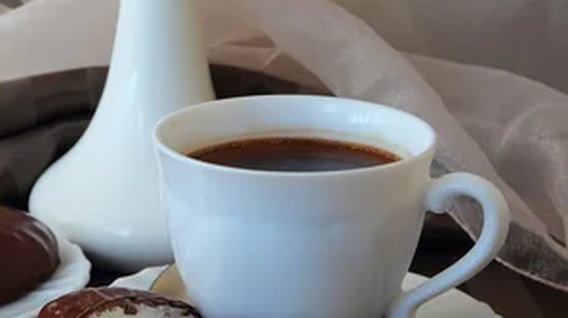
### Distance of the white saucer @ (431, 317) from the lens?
about 78.0 cm

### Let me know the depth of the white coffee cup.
about 71.9 cm

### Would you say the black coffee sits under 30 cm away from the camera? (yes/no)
no

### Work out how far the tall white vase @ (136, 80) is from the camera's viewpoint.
about 87.1 cm

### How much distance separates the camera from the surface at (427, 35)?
about 103.4 cm

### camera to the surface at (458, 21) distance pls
about 103.2 cm

